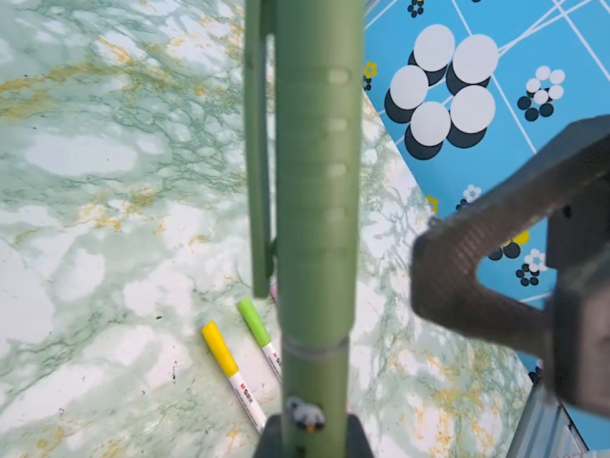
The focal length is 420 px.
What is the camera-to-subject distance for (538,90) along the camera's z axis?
2.161 ft

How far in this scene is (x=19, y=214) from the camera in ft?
0.950

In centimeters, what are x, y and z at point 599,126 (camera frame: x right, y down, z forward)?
(7.7, -2.5, 10.6)

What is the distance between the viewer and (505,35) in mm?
675

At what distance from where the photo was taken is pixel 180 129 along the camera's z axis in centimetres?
42.2

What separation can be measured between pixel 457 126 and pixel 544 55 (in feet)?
0.542

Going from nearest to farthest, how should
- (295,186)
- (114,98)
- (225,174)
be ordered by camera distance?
(295,186) < (114,98) < (225,174)

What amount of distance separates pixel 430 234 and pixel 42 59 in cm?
39.1

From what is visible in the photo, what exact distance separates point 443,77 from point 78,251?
25.98 inches

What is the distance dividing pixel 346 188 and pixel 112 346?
11.13 inches

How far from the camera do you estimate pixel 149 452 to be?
0.283 meters

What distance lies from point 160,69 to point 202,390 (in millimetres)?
305

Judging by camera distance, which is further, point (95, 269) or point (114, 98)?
point (114, 98)

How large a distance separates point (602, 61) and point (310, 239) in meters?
0.740

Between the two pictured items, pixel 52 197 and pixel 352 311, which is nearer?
pixel 352 311

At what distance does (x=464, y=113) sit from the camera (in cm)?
72.9

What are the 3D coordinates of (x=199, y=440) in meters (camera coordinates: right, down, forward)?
(-0.073, 0.136, 0.307)

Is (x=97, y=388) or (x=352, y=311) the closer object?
(x=352, y=311)

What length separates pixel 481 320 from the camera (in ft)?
0.285

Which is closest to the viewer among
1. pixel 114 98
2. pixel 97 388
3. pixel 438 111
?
pixel 97 388

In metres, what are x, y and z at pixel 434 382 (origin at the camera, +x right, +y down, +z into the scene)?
(0.157, 0.170, 0.518)

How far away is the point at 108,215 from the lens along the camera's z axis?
1.090 ft

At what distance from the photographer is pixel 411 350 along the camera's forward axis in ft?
1.694
